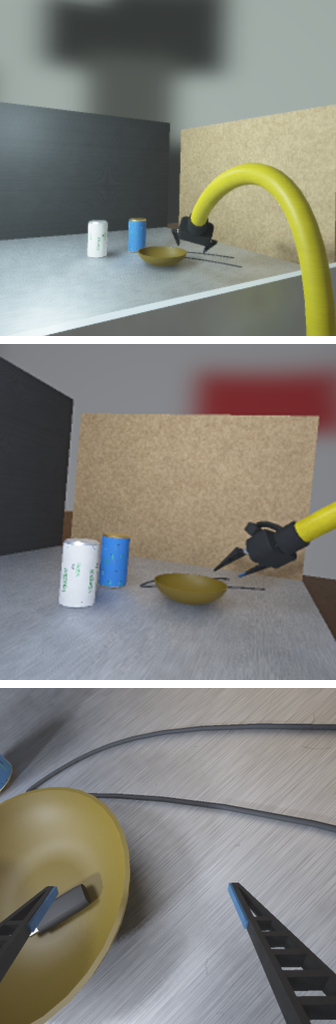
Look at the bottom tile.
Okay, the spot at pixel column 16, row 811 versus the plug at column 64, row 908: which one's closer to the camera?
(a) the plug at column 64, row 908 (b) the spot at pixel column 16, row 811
a
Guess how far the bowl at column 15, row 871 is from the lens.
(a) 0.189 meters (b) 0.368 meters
a
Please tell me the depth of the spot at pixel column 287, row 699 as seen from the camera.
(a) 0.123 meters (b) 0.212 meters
b
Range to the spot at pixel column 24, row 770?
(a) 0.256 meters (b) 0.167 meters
a
